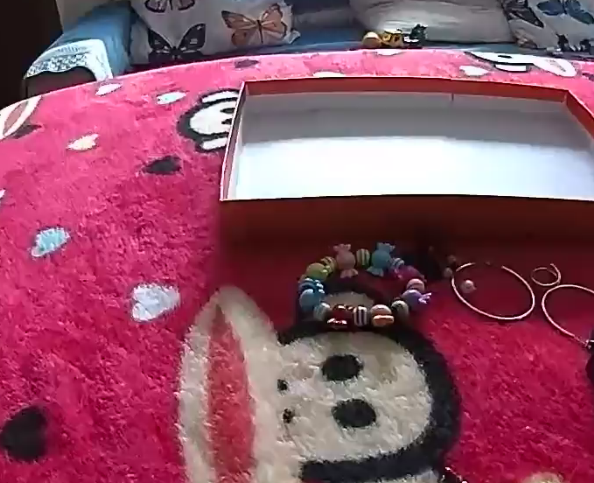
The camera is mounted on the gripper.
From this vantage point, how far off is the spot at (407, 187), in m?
Around 0.366 m.
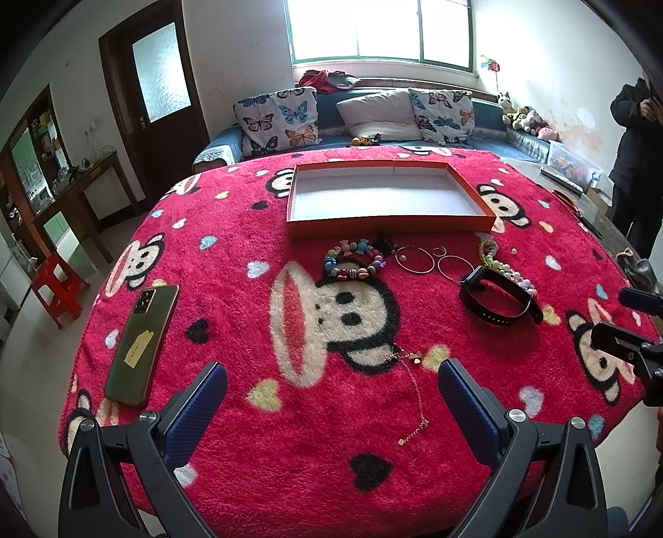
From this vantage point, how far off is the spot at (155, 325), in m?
Around 0.246 m.
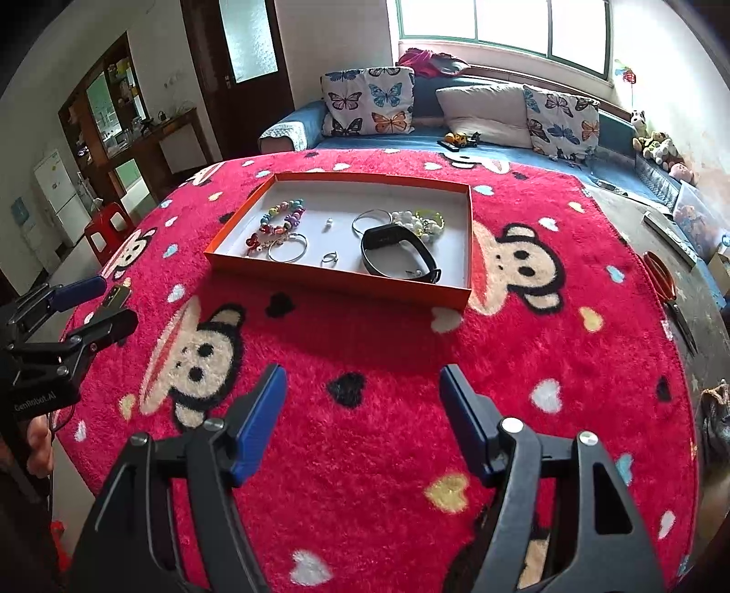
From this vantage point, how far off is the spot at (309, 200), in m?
Around 0.389 m.
